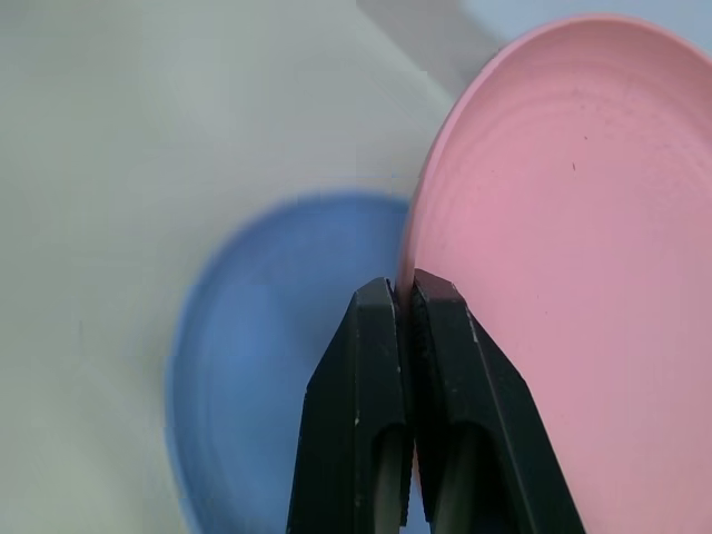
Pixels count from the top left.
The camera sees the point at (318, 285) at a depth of 199 mm.
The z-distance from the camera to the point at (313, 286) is 197 mm.
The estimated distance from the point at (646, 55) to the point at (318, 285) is 148 mm.
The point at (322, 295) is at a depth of 198 mm.
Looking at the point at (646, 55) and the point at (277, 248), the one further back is the point at (277, 248).
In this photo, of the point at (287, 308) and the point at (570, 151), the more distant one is the point at (287, 308).
